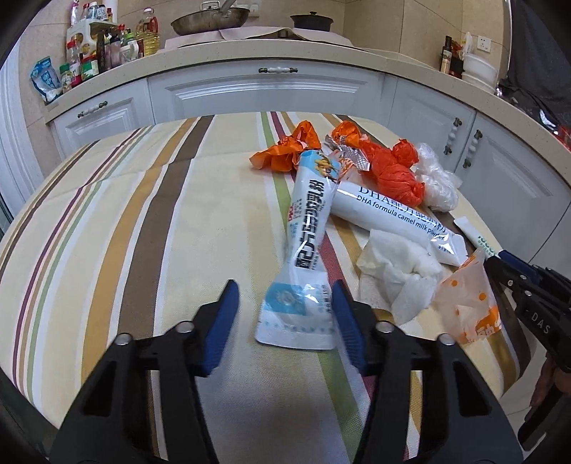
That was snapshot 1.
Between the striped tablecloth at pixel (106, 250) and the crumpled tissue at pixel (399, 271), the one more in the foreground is the crumpled tissue.
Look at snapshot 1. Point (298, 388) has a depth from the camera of 0.092 m.
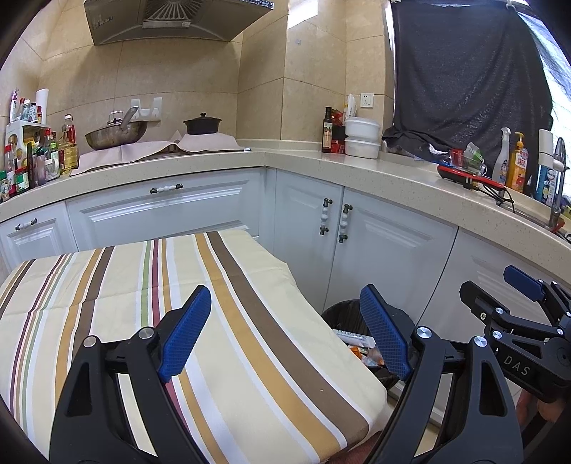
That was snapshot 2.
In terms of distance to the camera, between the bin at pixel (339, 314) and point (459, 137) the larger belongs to point (459, 137).
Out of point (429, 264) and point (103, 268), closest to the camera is point (103, 268).
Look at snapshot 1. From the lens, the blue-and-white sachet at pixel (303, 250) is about 0.128 m away.
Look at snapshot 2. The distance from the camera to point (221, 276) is 0.378 m.
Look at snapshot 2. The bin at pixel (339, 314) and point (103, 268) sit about 0.607 m from each other.
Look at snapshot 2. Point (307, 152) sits 0.931 m from the camera.
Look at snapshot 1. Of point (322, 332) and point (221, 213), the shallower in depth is point (322, 332).
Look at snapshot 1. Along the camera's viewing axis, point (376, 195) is 0.158 m out.
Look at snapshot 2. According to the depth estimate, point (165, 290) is 0.322 m from the camera.
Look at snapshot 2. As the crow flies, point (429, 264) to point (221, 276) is 0.466 m.
